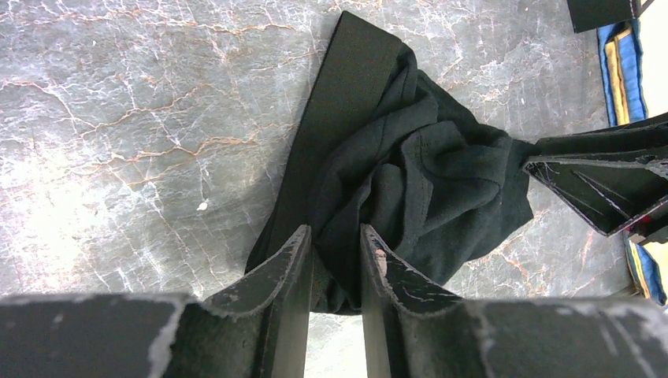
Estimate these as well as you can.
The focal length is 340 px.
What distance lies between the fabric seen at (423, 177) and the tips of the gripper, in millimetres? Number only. 67
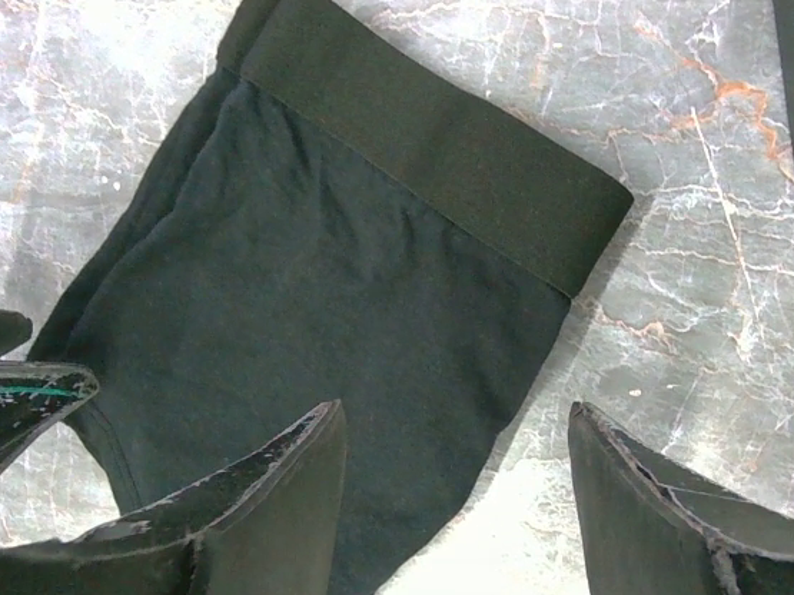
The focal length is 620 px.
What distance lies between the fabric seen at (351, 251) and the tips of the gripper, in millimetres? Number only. 114
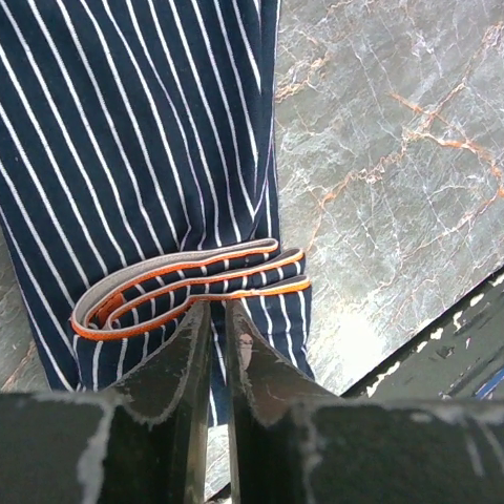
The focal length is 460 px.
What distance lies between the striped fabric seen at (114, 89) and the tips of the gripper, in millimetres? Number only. 75
